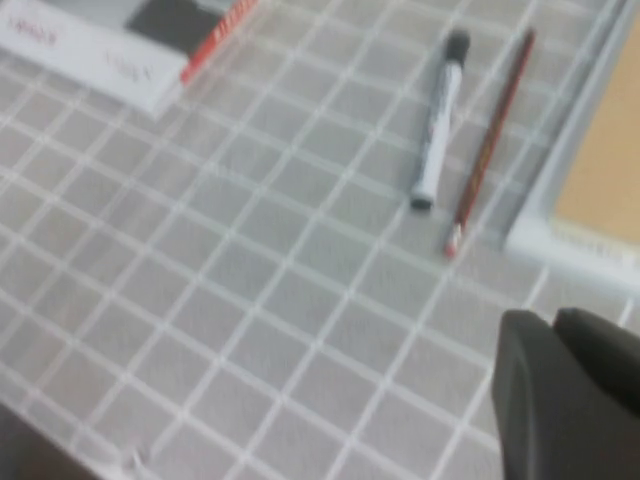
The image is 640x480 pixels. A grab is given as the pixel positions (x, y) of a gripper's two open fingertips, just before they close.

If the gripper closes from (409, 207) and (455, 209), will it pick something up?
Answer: No

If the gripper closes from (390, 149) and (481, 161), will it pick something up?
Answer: Yes

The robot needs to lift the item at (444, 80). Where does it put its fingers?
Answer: [[414, 119], [466, 124]]

